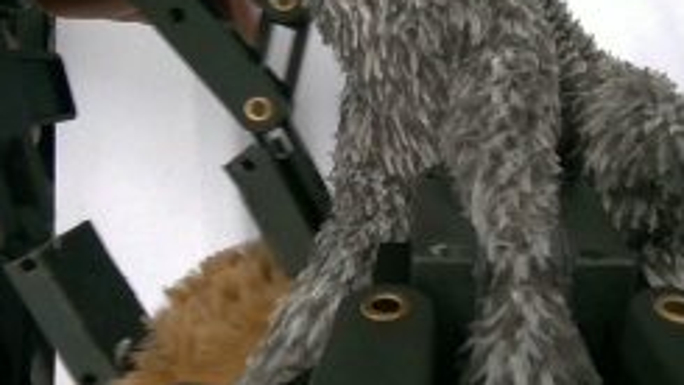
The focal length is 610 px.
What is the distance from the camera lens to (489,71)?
89 mm

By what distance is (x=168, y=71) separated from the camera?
0.287 m

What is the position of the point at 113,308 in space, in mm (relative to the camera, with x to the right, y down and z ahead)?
(-50, 26, 146)

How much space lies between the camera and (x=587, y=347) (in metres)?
0.074

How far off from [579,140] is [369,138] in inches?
1.34

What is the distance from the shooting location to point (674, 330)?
0.061 metres

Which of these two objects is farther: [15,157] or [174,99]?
[174,99]

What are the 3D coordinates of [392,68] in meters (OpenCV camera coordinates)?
(0.008, -0.020, 0.097)

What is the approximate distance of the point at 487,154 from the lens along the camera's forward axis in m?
0.083

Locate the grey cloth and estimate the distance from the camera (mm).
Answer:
(473, 110), 89 mm

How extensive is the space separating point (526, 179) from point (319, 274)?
0.037 metres

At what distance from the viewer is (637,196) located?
0.088 metres

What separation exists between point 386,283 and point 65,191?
0.232 m

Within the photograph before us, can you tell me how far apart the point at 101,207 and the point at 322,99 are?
0.333ft

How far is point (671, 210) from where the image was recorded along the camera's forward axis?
0.087 meters

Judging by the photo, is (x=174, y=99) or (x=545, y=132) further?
(x=174, y=99)

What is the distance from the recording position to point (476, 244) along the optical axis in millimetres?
76

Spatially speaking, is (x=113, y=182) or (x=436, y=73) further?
(x=113, y=182)
